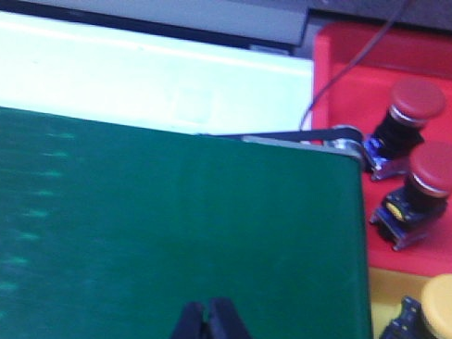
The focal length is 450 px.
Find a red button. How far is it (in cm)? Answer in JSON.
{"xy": [417, 97], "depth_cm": 32.1}
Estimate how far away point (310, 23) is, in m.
0.436
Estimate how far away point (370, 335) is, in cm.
23.1
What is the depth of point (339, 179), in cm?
28.3
